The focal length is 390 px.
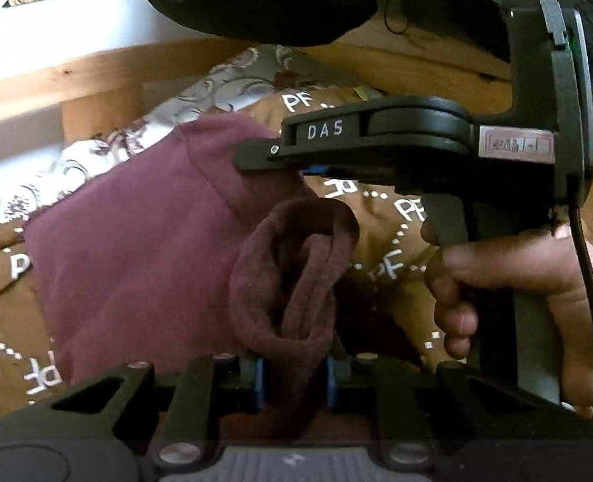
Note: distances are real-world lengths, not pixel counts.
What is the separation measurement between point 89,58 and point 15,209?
20.8cm

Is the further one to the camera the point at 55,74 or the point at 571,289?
the point at 55,74

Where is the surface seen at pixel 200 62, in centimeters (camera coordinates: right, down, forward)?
(-14.0, -26.0, 51.8)

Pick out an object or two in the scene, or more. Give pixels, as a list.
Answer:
- maroon garment [133,248]

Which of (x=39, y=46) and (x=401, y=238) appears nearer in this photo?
(x=401, y=238)

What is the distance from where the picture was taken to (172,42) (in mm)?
476

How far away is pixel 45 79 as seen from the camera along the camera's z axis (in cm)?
37.4

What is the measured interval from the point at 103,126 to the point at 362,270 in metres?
0.39

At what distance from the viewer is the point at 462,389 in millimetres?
81

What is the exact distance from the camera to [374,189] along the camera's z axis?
34.2 cm

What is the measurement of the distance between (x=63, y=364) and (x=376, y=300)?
221 mm

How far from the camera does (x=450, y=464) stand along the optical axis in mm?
53

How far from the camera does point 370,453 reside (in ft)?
0.19

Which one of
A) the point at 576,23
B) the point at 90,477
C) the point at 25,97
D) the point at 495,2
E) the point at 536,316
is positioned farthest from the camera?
the point at 25,97

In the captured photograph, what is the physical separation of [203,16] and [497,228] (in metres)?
0.29

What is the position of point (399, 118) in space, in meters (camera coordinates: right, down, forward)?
(0.035, -0.042, 0.127)

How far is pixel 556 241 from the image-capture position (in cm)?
12.9

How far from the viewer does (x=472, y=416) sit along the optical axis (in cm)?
6.9
